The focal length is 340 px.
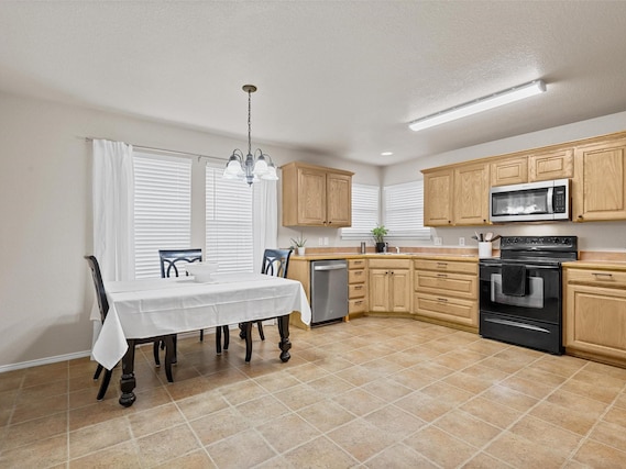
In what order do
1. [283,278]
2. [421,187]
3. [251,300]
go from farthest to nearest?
[421,187] > [283,278] > [251,300]

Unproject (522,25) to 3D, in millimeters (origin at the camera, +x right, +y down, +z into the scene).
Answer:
(1319, -1323, 2222)

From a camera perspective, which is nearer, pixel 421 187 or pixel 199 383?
pixel 199 383

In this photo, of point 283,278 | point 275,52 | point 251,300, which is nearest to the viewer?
point 275,52

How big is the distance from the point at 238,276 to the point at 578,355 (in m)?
3.52

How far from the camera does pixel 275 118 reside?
12.5 feet

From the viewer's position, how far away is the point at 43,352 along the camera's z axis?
3.19 metres

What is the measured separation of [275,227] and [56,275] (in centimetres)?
259

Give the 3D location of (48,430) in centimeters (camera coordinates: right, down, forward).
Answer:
(-165, 123, 206)

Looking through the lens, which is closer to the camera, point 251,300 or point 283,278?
point 251,300

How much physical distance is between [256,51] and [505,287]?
3548 millimetres

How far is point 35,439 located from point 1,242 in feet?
6.47

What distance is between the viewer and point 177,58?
2512 millimetres

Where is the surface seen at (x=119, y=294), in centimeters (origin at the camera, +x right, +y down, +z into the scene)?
(-143, 45, 245)

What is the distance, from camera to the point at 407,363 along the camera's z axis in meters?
3.29

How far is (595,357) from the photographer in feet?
11.2

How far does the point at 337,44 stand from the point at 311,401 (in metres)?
2.55

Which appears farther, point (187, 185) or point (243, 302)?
point (187, 185)

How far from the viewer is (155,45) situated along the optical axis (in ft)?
7.66

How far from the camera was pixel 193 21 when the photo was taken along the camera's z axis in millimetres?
2088

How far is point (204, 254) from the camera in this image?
14.0ft

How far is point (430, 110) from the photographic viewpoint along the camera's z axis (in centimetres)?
366

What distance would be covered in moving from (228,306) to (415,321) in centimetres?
316
